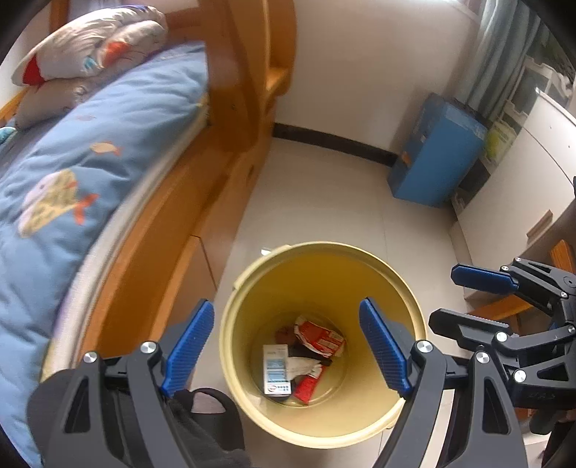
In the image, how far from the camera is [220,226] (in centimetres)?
45.2

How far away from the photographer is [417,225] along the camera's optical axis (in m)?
0.783

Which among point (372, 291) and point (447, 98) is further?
point (447, 98)

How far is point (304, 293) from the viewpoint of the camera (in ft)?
1.418

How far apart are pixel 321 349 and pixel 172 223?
0.374 m

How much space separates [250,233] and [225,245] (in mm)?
127

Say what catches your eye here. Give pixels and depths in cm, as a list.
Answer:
- white-and-blue carton [276,370]: 38.6 cm
- round pale-yellow plastic bin [407,302]: 29.4 cm
- white tiled floor [322,203]: 77.0 cm
- crumpled red-and-white wrapper [319,337]: 44.9 cm

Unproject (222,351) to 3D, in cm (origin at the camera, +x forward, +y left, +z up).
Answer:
(21.9, 7.3, -12.9)

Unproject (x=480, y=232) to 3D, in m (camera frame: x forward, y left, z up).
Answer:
(0.603, -0.704, 0.013)

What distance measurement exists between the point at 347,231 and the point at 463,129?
1.914 ft

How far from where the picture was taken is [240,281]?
0.270m

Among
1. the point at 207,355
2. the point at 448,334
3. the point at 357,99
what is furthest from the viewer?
the point at 357,99

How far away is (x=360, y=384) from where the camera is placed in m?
0.348

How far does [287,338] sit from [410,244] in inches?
21.56

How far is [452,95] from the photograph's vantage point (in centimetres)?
63.3

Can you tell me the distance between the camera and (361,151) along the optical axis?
3.160 feet

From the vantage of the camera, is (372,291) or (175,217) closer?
(175,217)

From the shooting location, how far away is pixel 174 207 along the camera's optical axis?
0.918ft
